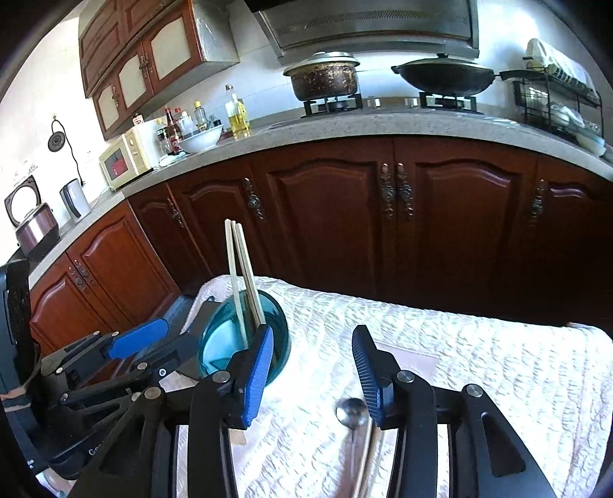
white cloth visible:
Yes
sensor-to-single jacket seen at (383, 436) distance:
Not in view
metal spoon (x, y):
(351, 412)
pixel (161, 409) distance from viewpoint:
61 mm
